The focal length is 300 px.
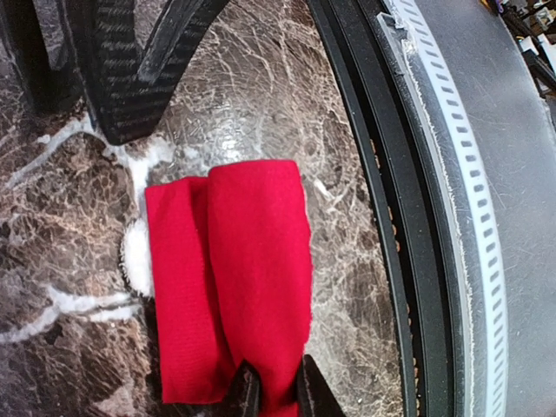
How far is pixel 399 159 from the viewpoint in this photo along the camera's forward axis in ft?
0.491

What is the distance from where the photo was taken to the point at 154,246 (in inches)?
3.59

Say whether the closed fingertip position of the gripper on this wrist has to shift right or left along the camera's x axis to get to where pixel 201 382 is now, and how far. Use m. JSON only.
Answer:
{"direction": "left", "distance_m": 0.026}

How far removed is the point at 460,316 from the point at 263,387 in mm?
141

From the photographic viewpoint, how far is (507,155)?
0.698ft

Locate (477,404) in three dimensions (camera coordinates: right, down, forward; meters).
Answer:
(0.148, 0.139, 0.146)

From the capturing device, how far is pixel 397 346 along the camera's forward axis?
129 millimetres

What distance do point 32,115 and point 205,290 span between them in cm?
9.3

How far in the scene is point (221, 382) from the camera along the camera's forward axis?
0.089 metres

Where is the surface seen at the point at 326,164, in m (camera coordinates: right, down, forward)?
(0.024, -0.020, 0.130)

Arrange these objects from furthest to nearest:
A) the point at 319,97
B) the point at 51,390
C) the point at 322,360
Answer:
the point at 319,97 > the point at 322,360 > the point at 51,390

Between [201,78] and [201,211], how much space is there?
0.058m

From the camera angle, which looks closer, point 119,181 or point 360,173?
point 119,181

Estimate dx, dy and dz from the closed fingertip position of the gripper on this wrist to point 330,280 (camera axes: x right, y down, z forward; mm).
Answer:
(23, -22, 30)

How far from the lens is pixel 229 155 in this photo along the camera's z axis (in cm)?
11.3

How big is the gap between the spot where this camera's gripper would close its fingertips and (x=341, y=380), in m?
0.044

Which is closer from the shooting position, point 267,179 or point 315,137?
point 267,179

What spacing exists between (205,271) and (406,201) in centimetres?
10.9

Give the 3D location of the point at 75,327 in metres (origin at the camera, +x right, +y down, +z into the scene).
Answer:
(-0.066, 0.040, 0.080)

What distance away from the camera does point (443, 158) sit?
0.528 ft

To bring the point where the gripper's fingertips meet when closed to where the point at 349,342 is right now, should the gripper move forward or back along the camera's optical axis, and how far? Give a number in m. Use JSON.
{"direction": "forward", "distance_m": 0.029}

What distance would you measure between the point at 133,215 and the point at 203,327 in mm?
45

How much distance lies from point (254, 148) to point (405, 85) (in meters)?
0.118

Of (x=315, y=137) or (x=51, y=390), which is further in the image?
(x=315, y=137)

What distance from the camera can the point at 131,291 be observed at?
0.090 m

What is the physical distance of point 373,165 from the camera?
0.464 ft

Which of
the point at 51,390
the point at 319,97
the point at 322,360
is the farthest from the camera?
the point at 319,97
